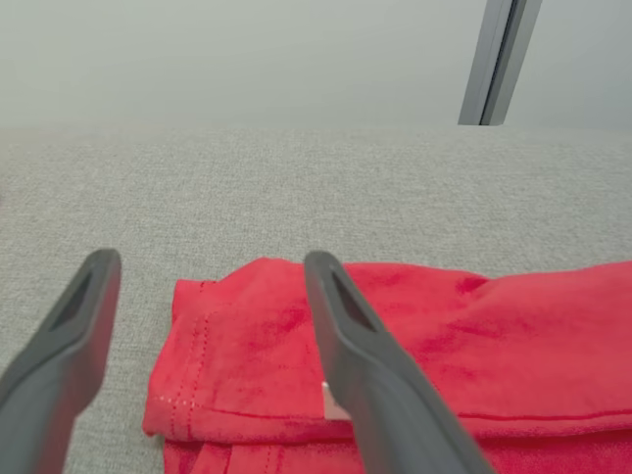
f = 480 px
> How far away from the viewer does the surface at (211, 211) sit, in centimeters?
About 28.9 cm.
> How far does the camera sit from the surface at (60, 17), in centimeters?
About 63.3 cm.
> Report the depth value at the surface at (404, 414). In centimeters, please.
About 7.1 cm.
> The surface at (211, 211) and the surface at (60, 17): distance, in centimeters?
About 54.9 cm.
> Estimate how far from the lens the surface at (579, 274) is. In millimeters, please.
About 219 mm.
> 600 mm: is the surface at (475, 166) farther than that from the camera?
No.
